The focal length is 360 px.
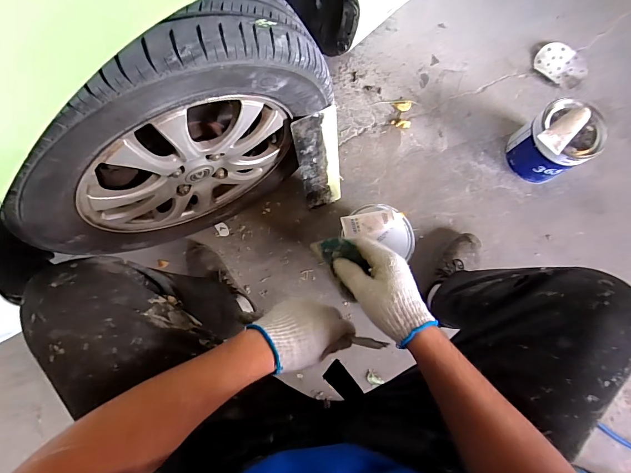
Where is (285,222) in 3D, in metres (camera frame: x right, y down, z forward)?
(-0.075, -0.035, 0.883)

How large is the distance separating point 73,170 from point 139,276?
0.150m

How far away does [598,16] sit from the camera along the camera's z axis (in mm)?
1073

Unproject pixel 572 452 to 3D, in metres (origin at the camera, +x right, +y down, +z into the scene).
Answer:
(0.278, 0.233, 0.384)

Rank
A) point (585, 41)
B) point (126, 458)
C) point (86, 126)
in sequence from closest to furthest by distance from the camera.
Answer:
point (126, 458)
point (86, 126)
point (585, 41)

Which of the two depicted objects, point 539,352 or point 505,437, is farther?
point 539,352

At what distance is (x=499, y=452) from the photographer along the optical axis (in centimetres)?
34.5

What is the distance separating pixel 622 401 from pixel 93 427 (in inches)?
43.59

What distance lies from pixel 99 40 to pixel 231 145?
12.07 inches

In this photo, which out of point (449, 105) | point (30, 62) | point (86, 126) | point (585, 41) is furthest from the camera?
point (585, 41)

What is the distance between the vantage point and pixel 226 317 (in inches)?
24.84

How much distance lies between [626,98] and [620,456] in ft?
3.161

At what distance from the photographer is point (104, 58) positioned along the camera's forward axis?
0.295 meters

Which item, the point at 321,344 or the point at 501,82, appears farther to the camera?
the point at 501,82

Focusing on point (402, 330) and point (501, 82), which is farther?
point (501, 82)

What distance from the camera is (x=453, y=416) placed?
0.374 meters

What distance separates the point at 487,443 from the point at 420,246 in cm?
56.0

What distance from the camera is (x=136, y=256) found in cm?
82.7

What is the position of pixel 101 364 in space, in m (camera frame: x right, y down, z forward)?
(-0.218, 0.131, 0.362)

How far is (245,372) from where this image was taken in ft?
1.241

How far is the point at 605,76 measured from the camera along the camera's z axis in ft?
3.706

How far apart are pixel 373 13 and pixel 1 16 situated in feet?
2.040

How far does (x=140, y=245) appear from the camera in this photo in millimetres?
730
